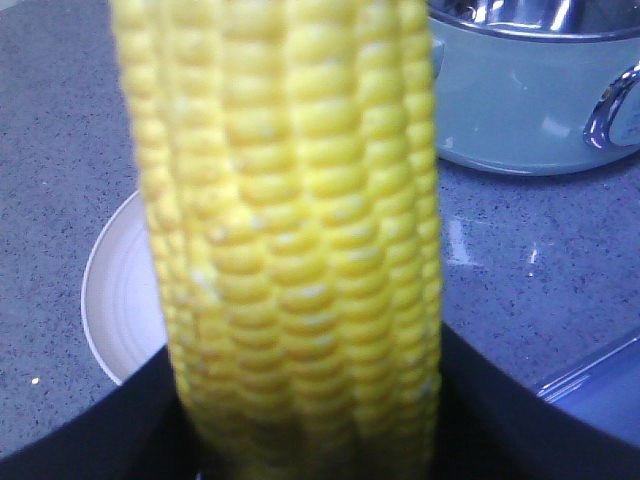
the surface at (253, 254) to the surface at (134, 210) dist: 30 cm
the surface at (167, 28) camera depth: 6 cm
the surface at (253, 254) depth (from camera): 7 cm
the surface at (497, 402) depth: 7 cm
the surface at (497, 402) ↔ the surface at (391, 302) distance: 2 cm
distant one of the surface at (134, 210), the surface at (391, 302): The surface at (134, 210)
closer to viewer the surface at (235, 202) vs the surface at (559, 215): The surface at (235, 202)
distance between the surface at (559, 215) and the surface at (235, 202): 34 cm
